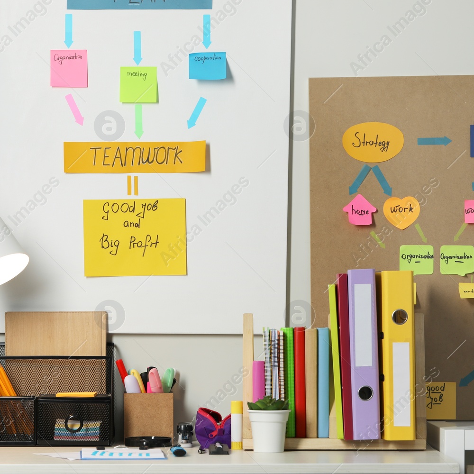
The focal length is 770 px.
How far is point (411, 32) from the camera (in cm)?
168.1
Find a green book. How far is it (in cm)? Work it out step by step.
Position in the image: (334, 359)
Endpoints: (332, 284), (339, 438)
Apparent size = sqrt((339 - 332)^2 + (438 - 284)^2) = 154 px
Real size: about 28.6 cm
Depth = focal length * real size / apparent size = 770 * 28.6 / 154 = 143.0 cm
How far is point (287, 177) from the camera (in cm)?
164.2
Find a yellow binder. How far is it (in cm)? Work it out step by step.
Position in the image: (397, 353)
Endpoints: (396, 271), (399, 440)
Apparent size = sqrt((399 - 396)^2 + (440 - 271)^2) = 169 px
Real size: about 30.4 cm
Depth = focal length * real size / apparent size = 770 * 30.4 / 169 = 138.5 cm
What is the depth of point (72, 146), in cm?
164.6
